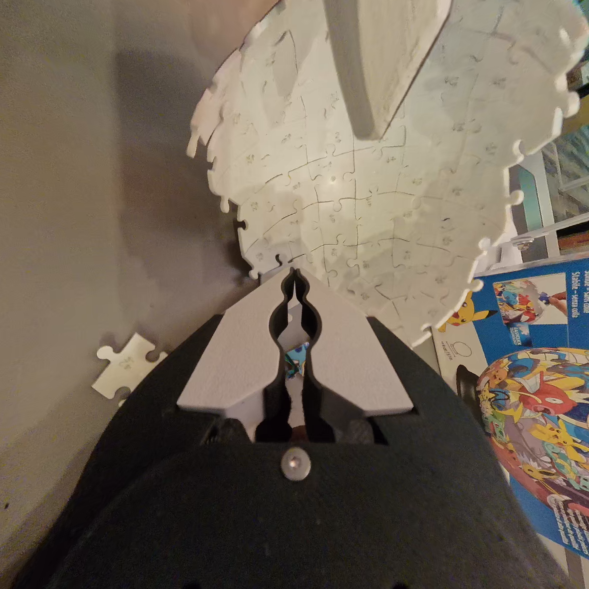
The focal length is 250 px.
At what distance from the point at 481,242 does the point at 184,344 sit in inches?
4.77

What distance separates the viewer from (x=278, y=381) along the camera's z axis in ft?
0.233

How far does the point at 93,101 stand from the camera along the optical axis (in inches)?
4.61

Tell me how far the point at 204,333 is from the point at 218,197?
0.296 ft

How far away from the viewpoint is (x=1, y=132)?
100mm

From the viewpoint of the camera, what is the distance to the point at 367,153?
4.72 inches

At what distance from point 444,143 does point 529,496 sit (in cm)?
24.9

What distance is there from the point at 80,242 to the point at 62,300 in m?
0.026

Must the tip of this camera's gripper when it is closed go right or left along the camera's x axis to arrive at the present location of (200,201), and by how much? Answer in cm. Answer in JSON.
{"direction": "left", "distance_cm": 5.2}

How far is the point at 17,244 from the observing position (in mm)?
98

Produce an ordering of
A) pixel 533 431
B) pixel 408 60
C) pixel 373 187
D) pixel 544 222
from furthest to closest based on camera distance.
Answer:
pixel 544 222
pixel 533 431
pixel 373 187
pixel 408 60

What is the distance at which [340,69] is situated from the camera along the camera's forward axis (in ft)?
0.168

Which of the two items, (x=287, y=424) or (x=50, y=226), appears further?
(x=287, y=424)

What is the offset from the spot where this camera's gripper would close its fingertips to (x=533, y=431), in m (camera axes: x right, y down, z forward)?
(0.166, 0.110, 0.019)

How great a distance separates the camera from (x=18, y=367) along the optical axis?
94 millimetres

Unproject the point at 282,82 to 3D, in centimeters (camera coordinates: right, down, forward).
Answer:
(-0.4, -7.8, 9.1)

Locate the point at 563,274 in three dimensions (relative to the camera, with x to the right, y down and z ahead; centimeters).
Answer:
(16.1, -1.2, 14.8)

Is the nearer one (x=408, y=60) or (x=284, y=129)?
(x=408, y=60)

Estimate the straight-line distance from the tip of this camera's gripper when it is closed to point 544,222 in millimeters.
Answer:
512

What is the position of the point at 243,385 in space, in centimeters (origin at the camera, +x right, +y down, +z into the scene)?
(-1.4, 2.5, 6.9)

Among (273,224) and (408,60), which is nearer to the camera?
(408,60)

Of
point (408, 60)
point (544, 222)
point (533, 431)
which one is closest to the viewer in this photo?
point (408, 60)

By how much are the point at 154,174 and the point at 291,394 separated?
14.2 cm

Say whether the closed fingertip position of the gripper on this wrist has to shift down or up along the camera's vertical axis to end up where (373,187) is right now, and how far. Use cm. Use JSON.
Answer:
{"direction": "up", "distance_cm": 4.1}

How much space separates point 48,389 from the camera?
97 mm

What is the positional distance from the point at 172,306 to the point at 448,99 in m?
0.147

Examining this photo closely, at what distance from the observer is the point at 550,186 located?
2.759 metres
